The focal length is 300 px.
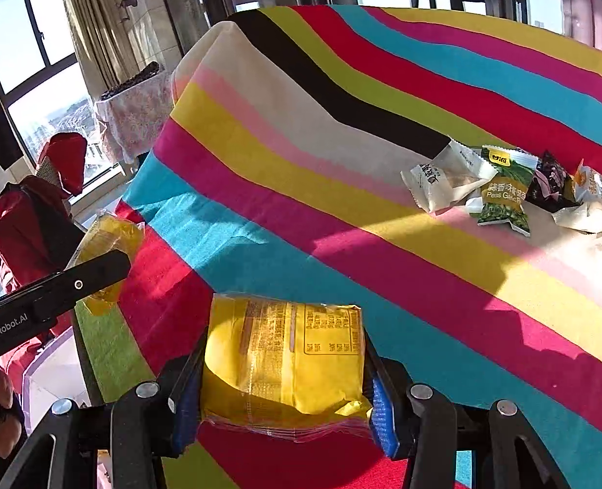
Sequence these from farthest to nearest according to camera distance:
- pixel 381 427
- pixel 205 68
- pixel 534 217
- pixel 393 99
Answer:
pixel 393 99 > pixel 205 68 > pixel 534 217 > pixel 381 427

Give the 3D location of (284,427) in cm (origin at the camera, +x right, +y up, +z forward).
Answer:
(-0.5, -5.7, 8.2)

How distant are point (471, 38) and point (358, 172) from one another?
0.293 m

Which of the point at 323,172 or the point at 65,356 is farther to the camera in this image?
the point at 65,356

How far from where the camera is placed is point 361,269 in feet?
0.638

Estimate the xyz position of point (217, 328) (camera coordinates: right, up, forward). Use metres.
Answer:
(-0.028, -0.028, 0.096)

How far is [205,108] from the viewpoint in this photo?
28.4 cm

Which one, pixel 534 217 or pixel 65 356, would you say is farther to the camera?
pixel 65 356

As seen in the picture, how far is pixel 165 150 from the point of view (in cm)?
28.4

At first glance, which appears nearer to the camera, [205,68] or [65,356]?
[205,68]

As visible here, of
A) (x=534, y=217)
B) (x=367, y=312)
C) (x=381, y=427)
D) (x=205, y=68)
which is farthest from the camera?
(x=205, y=68)

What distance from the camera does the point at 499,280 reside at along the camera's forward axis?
167mm

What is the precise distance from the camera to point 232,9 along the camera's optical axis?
3.456ft

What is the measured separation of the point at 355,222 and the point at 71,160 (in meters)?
1.145

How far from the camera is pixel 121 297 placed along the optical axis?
21.2 centimetres

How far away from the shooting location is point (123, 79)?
175.8cm

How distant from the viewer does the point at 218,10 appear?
3.333 feet

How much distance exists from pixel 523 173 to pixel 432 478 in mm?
231

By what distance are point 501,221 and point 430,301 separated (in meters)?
0.097

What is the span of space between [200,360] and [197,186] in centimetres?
25.8

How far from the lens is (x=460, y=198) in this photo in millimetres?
217

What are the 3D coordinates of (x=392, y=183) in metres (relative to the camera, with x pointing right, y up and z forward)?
(0.084, 0.055, 0.261)

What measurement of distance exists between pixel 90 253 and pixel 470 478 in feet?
0.784
